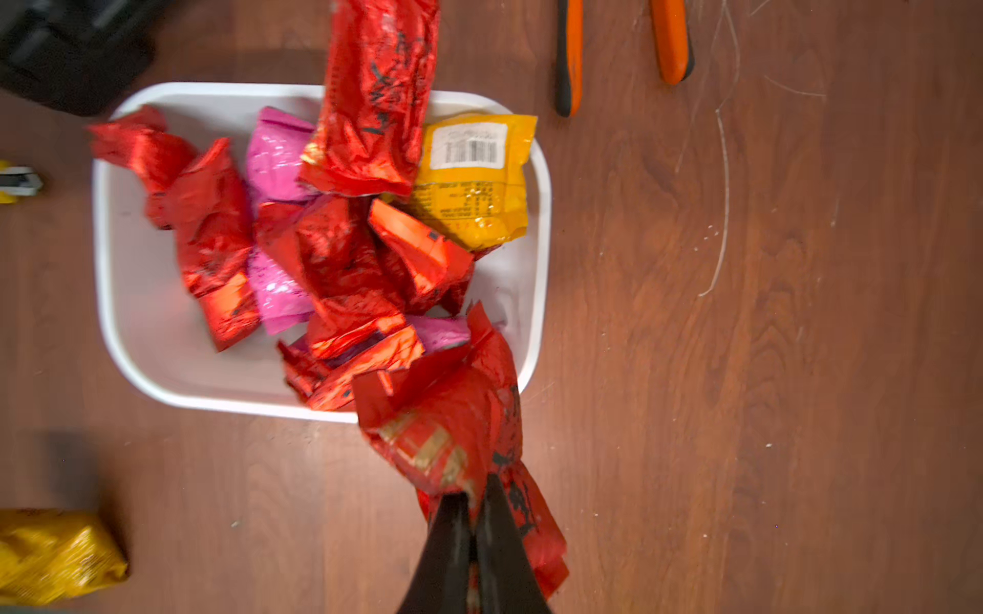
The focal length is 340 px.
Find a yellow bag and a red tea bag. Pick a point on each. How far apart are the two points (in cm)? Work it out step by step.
Yellow bag: at (469, 190), depth: about 16.2 cm
Red tea bag: at (363, 152), depth: about 16.2 cm
Difference across the image: about 5.2 cm
Depth difference = 16.2 - 16.2 = 0.0 cm
Straight-line distance = sqrt(difference across the image^2 + depth difference^2) = sqrt(5.2^2 + 0.0^2) = 5.2 cm
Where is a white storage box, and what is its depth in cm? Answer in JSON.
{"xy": [155, 333], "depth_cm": 21.2}
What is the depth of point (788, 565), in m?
0.26
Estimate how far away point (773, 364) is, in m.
0.24
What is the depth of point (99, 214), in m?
0.19
